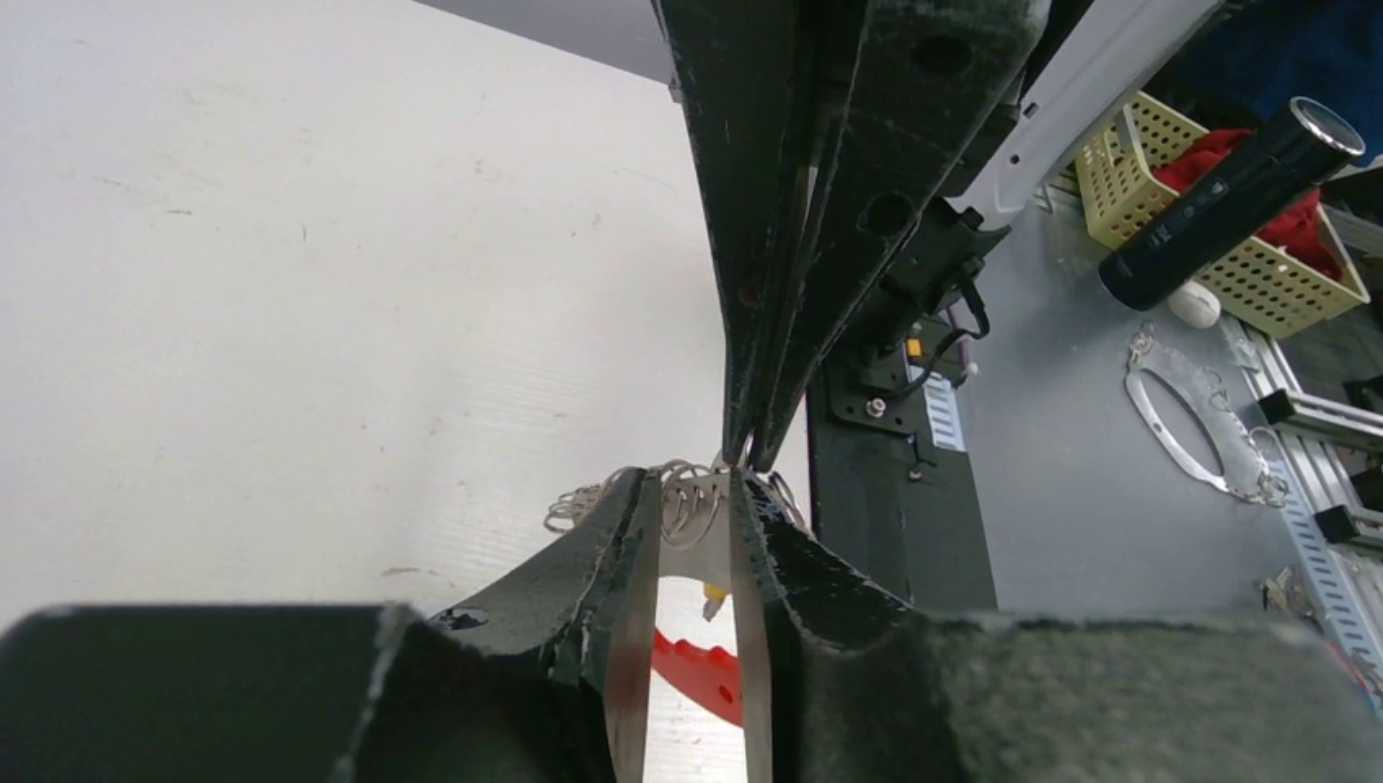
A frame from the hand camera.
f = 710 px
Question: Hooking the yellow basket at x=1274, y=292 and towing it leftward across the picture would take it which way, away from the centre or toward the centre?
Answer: toward the centre

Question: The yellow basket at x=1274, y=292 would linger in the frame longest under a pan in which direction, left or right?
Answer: right

